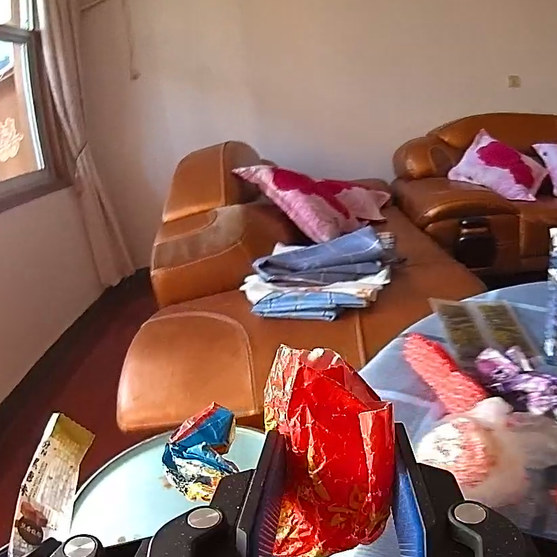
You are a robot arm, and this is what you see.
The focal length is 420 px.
[request] How wide should I open the fingers to get around the red foil bag seen at (333, 420)?
1) 3 cm 2) 5 cm
[reply] 1) 3 cm
[request] Camera distance of the red foil bag seen at (333, 420)?
1) 23 cm 2) 11 cm
[reply] 2) 11 cm
